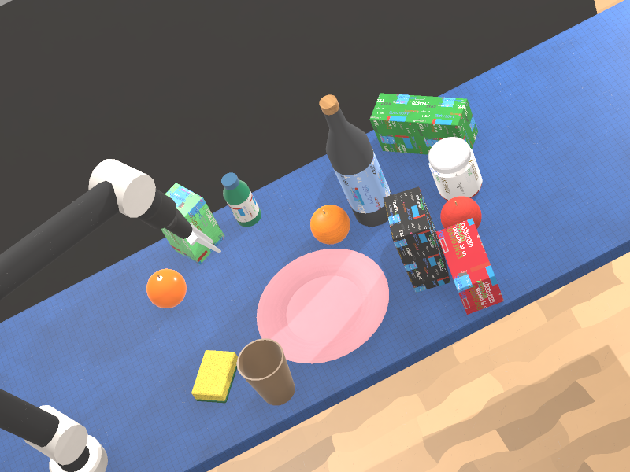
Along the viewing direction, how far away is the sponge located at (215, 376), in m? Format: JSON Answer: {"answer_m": 2.79}
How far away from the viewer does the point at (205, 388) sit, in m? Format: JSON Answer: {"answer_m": 2.78}
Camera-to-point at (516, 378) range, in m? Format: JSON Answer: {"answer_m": 3.49}
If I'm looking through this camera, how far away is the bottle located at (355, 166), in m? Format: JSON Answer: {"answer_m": 2.79}
